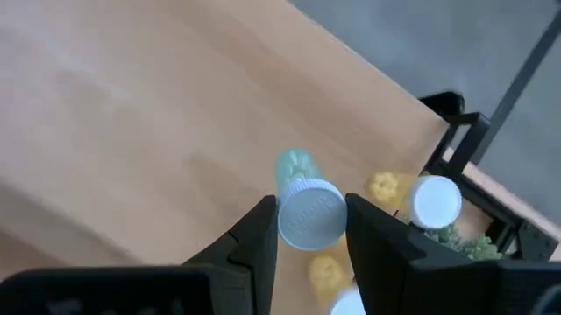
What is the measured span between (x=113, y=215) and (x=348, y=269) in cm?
15.6

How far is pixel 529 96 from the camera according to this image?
1.280m

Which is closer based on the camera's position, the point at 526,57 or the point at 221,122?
the point at 221,122

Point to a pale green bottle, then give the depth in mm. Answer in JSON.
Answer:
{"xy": [305, 203], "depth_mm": 96}

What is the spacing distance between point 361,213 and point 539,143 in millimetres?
1661

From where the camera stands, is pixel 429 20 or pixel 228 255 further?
pixel 429 20

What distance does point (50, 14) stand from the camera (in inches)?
6.57

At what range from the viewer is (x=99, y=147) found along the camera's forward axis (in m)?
0.174

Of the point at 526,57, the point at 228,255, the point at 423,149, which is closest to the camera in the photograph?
the point at 228,255

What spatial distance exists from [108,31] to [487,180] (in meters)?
0.432

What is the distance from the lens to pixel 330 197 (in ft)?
0.318

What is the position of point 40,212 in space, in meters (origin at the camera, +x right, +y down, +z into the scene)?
(-0.149, 0.033, 0.171)

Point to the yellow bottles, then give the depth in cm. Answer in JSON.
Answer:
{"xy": [385, 185], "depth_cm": 19.4}

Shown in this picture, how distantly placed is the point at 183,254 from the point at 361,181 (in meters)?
0.128

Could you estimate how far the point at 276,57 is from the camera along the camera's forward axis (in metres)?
0.186

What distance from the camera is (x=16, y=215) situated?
0.170 m

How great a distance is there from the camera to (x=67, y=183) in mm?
172

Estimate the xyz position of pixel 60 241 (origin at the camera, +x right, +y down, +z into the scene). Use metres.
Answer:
(-0.139, 0.051, 0.173)

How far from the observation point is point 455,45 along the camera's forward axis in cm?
121.5
